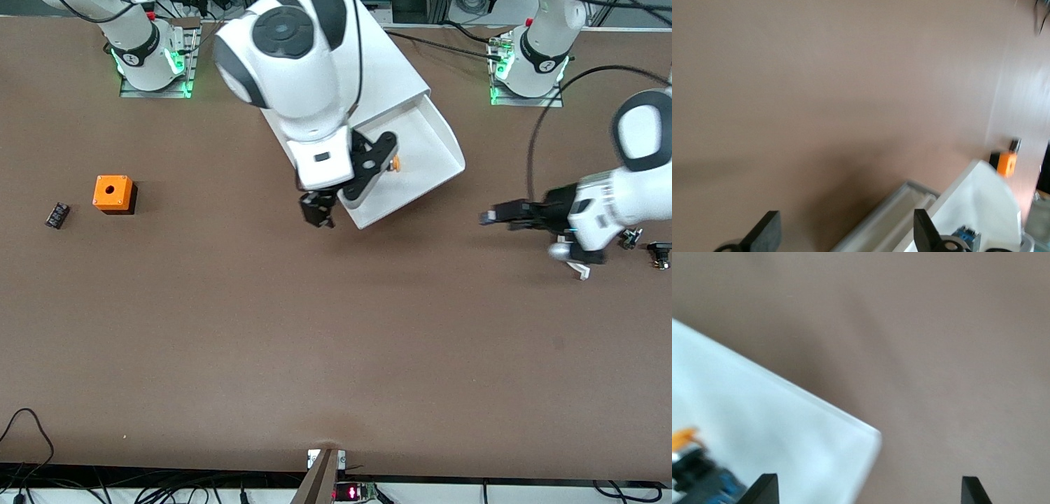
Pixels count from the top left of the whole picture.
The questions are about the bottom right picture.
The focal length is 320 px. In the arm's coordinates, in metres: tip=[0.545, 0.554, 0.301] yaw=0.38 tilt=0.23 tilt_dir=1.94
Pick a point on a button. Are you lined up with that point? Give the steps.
Button: at (682, 467)
Going straight down, the gripper lands at: (884, 434)
Offset right in the picture: about -0.143 m
Offset up in the picture: about -0.002 m
Picture right, in the arm's axes = (cos(yaw), sin(yaw)) = (cos(0.38), sin(0.38)) = (0.929, 0.371)
Picture up, in the arm's axes = (-sin(yaw), cos(yaw)) = (-0.371, 0.929)
Move = offset right * picture right + offset up * picture up = -0.143 * (0.929, 0.371) + (-0.002) * (-0.371, 0.929) = (-0.132, -0.055) m
New position = tip + move = (0.545, 0.554) + (-0.132, -0.055) = (0.413, 0.499) m
Distance to move = sqrt((-0.132)^2 + (-0.055)^2) = 0.143 m
Lined up (within 0.02 m)? 0.143 >= 0.02, so no
